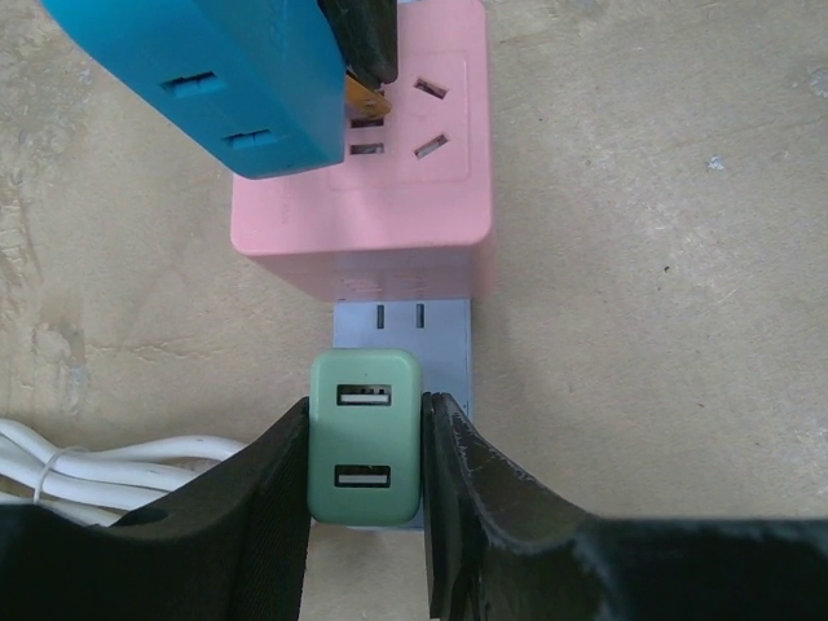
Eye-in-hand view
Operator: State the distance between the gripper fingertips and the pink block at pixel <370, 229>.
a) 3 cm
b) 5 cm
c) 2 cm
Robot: b
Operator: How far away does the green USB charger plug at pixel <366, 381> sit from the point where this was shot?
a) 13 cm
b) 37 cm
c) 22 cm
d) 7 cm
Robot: a
